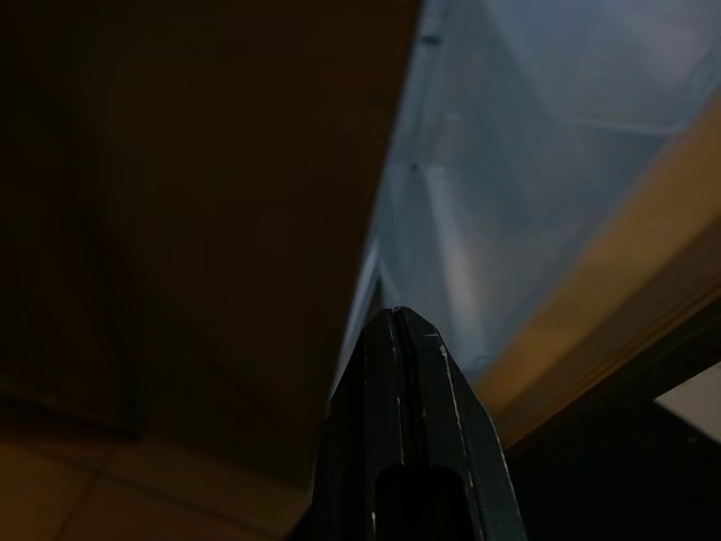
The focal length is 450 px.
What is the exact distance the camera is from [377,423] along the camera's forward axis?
0.073m

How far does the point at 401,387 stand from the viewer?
0.076 meters

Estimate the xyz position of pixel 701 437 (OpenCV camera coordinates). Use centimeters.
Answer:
(67.0, 32.5, 86.6)

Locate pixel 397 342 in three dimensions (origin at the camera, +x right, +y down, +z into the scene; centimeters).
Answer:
(0.7, 1.3, 8.2)

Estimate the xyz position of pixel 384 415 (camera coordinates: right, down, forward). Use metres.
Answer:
(0.004, 0.024, 0.074)

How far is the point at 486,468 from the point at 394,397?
0.018m

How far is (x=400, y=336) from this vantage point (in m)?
0.082

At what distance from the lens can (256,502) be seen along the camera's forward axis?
0.840 metres

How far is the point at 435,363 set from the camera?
79 millimetres

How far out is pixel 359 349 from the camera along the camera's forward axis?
0.365 ft

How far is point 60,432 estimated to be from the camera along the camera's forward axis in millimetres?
785

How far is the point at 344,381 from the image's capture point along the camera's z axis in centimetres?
9.5

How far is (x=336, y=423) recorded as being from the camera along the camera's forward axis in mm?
83
